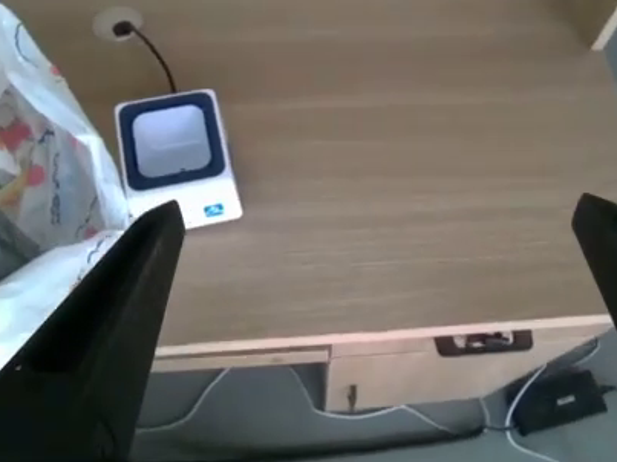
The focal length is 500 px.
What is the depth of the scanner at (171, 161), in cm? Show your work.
True span ≈ 9.4 cm
Opposite edges: (124, 173), (227, 149)
Span in pixels = sqrt((227 - 124)^2 + (173 - 149)^2) = 106 px
Distance = focal length * true span / span in pixels = 500 * 9.4 / 106 = 44.3 cm
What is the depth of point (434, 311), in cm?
45.9
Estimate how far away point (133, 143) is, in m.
0.455
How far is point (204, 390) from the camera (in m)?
1.058
